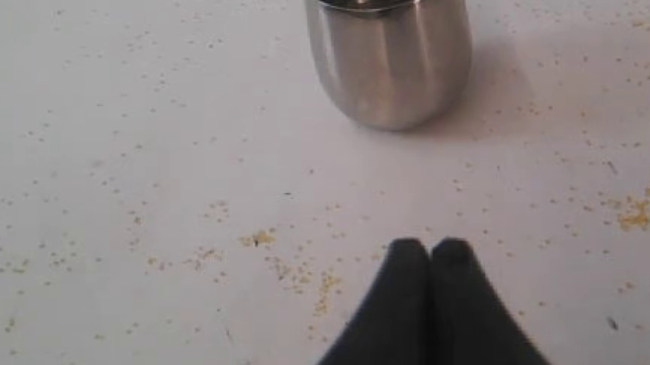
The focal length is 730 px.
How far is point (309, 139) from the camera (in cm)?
35.5
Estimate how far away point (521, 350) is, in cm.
8.4
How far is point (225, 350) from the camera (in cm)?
27.6
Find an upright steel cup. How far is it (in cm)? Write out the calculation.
Position in the image: (388, 26)
Edge pixels: (310, 45), (467, 15)
Size in pixels = √((467 − 310)² + (45 − 15)²) = 160 px
Real size ≈ 7.3 cm
Distance from the camera = focal length × real size ÷ size in pixels = 730 × 7.3 ÷ 160 = 33.3 cm
